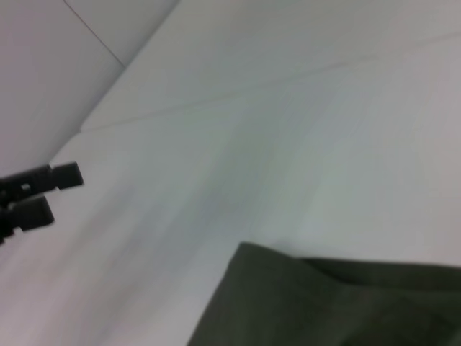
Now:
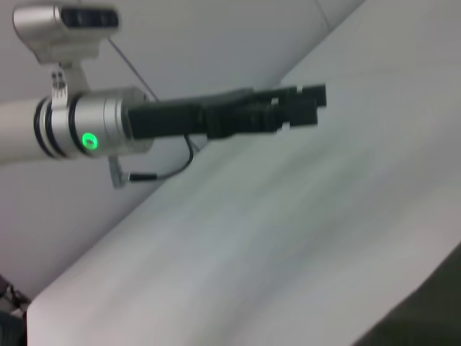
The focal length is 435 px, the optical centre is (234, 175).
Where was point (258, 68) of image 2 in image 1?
[54, 118]
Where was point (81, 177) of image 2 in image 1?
out of view
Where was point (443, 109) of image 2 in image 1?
[212, 150]
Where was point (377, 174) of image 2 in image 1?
[163, 226]
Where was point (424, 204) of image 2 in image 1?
[199, 253]
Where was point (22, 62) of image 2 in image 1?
out of view
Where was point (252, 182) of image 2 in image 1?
[52, 253]
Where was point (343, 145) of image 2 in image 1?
[135, 197]
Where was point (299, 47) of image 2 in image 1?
[95, 91]
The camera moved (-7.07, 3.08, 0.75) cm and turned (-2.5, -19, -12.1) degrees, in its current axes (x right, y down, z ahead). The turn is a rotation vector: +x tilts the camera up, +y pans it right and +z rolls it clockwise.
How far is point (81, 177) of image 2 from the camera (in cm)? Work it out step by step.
Match in image 1: out of view, so can't triangulate
Estimated depth ≈ 76.8 cm
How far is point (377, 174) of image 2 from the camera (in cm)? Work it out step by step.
Match in image 1: (163, 226)
Lens distortion: small
With the camera's turn undone = (163, 226) rotated by (2.5, 19, 12.1) degrees = (300, 206)
Disparity in x = 300 − 377 = -77 px
Pixels from centre = 300 − 234 = 66 px
Depth = (focal length × move right − pixels from centre × move ahead) / disparity = (435 × (-7.07) − 66 × 0.75) / (-77) = (-3075.45 − 49.5) / (-77) = -3124.95 / (-77) = 40.6 cm
